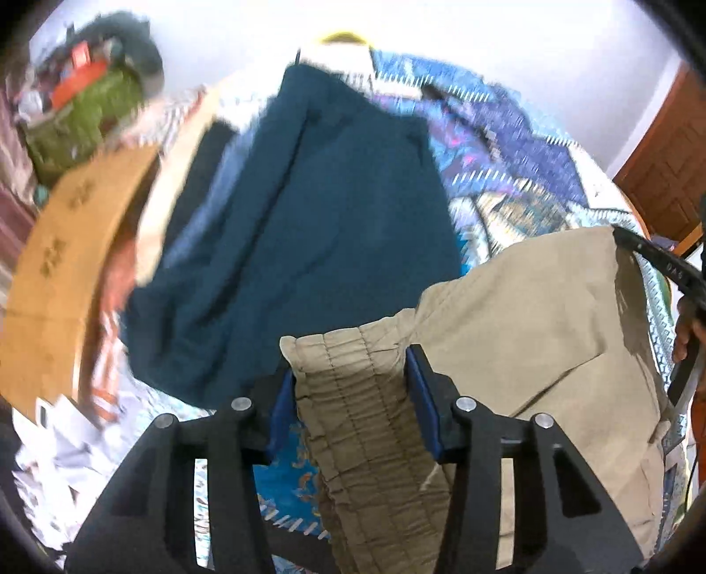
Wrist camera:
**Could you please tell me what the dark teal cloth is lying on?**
The dark teal cloth is lying on a colourful patchwork cover.

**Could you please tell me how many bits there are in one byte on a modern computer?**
Eight bits

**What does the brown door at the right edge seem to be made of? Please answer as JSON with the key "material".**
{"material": "wood"}

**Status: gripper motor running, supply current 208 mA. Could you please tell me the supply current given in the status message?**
208 mA

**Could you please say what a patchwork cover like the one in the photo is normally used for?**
Covering a bed

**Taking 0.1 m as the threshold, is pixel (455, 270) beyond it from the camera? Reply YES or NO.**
YES.

